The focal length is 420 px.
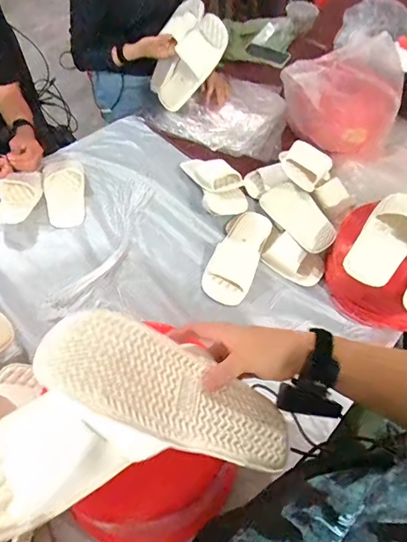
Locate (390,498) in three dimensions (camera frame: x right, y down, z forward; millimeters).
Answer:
(110, 134, 244)

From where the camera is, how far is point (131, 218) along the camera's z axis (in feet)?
3.472

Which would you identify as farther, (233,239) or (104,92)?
(104,92)

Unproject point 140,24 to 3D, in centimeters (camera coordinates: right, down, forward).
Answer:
(-19.5, -76.9, 129.6)

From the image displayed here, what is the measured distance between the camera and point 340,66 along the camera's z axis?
1.235m

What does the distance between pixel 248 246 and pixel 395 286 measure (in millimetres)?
329

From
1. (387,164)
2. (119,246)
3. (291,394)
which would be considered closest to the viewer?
(291,394)

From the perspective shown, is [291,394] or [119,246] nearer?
[291,394]

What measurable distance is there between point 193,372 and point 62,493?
0.543ft

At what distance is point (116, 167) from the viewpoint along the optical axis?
118.6 cm

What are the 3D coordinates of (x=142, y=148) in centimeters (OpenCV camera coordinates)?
(-18.5, -37.5, 127.0)

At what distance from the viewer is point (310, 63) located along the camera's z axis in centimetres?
128.7

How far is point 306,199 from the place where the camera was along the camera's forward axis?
100.0 cm

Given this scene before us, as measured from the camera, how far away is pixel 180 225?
3.404 feet

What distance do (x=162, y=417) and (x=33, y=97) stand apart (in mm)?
1461

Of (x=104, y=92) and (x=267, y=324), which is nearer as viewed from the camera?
(x=267, y=324)

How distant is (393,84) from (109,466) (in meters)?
1.424

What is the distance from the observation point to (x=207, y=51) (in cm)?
121.5

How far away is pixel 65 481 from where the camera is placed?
393 millimetres

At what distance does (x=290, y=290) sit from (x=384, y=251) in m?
0.208

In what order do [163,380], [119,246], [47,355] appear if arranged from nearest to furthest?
[47,355], [163,380], [119,246]

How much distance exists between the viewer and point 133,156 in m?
1.246

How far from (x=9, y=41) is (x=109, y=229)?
31.81 inches
